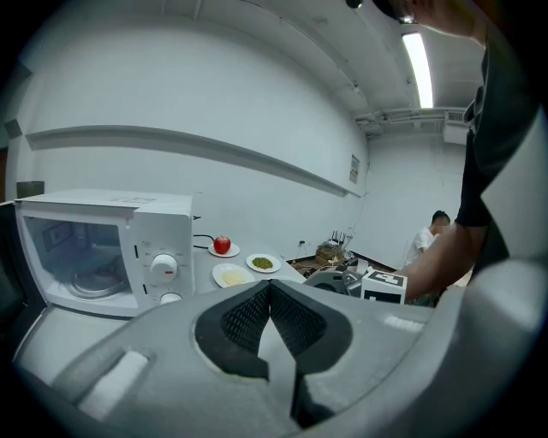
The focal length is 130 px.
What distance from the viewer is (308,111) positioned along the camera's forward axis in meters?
1.458

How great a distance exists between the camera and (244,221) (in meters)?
1.504

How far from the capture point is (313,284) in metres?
0.225

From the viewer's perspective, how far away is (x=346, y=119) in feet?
6.358

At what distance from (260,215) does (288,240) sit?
0.645 m

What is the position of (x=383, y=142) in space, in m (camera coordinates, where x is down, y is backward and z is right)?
(-1.803, -2.285, 2.672)

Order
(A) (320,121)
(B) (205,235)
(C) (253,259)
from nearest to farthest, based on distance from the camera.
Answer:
(C) (253,259), (B) (205,235), (A) (320,121)

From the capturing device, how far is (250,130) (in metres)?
1.146

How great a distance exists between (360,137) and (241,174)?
2.827 m

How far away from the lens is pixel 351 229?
2.871m

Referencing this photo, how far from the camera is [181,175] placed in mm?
1050

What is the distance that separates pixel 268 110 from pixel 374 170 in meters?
2.846

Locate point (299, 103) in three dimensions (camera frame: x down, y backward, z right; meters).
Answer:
(-1.483, -1.354, 0.355)

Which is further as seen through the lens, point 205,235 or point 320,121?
point 320,121

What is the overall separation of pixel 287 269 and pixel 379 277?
438mm

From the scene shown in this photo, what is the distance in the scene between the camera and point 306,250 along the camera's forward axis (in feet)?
7.313

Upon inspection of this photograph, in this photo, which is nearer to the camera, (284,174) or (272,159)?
(272,159)
